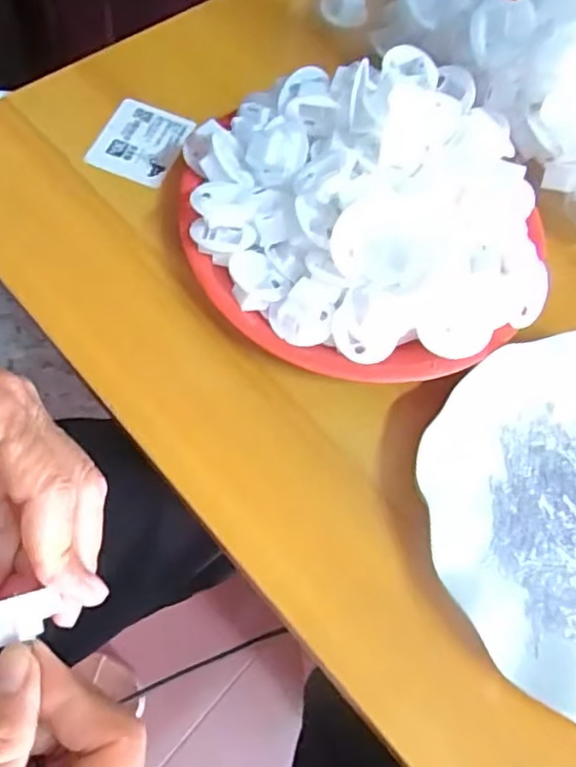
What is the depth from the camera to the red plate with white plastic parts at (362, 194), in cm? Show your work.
Edges: (178, 217), (539, 217)
Real size across the view: about 18.6 cm
Apparent size = 539 - 178 = 361 px
Focal length: about 630 px
Distance from the camera = focal length * real size / apparent size = 630 * 18.6 / 361 = 32.5 cm
